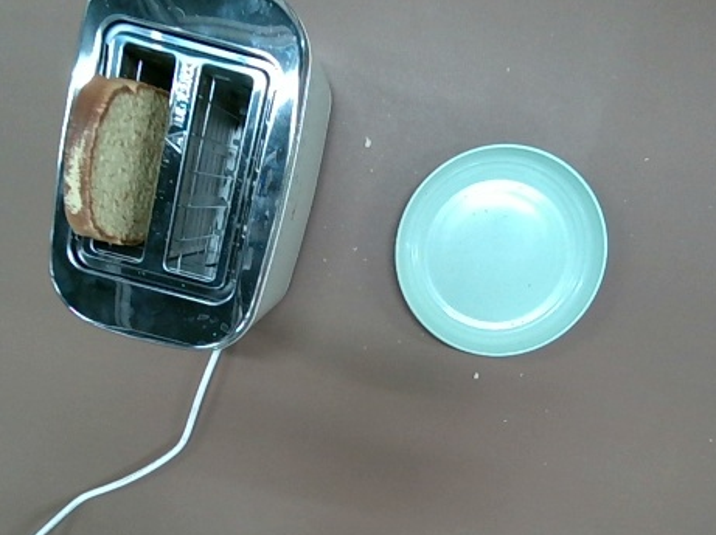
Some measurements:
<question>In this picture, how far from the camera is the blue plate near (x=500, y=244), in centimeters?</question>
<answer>58 cm</answer>
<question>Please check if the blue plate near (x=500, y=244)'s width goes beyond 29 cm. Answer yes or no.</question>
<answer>No</answer>
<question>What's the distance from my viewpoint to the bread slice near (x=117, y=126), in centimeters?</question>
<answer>37 cm</answer>
